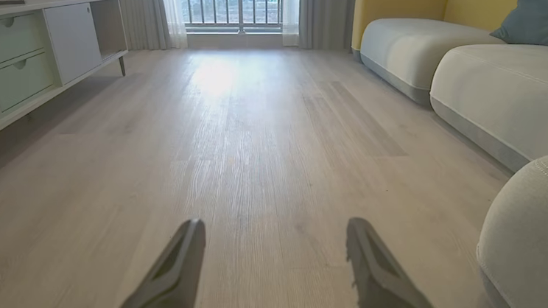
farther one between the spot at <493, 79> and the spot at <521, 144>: the spot at <493, 79>
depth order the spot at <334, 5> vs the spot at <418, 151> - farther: the spot at <334, 5>
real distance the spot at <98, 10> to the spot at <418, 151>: 6 feet
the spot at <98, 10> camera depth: 7 feet
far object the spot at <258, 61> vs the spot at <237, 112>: the spot at <258, 61>
